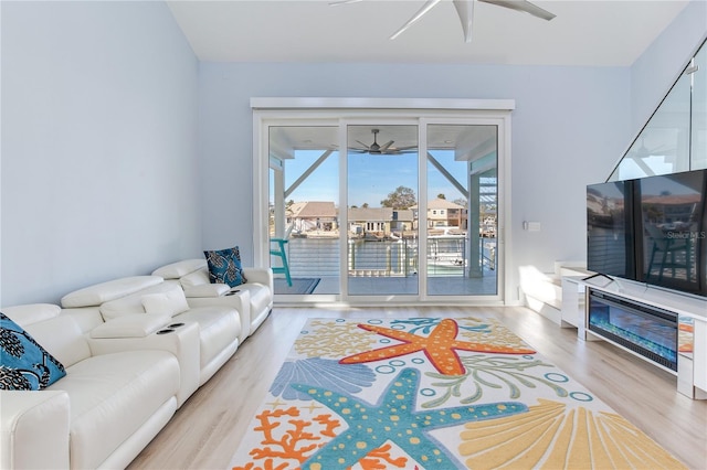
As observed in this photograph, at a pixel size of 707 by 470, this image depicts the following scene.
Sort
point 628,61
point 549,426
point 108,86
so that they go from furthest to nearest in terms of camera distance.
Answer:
point 628,61, point 108,86, point 549,426

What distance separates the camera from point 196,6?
4.02m

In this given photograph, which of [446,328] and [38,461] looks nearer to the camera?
[38,461]

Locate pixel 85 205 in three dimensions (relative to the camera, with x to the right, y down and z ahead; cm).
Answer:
(-209, -23, 272)

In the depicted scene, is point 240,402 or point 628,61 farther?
point 628,61

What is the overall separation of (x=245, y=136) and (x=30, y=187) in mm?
2793

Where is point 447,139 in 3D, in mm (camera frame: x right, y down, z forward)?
(1303, -1318, 4805)

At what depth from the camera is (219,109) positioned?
4754 millimetres

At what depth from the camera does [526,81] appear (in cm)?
472

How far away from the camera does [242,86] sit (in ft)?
15.5

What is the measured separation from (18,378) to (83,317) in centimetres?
83

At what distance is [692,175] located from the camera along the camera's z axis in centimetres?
251

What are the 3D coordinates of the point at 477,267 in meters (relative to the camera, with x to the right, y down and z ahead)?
(1.76, 0.46, 4.93)

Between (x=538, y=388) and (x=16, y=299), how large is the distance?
11.1 feet

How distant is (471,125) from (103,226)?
437 centimetres

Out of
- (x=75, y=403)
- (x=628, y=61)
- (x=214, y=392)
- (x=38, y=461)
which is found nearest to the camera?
(x=38, y=461)

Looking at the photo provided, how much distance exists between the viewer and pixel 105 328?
2.08 meters

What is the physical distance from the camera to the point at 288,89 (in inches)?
185

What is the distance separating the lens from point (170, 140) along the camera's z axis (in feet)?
13.2

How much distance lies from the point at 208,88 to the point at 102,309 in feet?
11.4

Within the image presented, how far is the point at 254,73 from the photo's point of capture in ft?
15.5

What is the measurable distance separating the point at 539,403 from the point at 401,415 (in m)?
0.88

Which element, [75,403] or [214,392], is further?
[214,392]
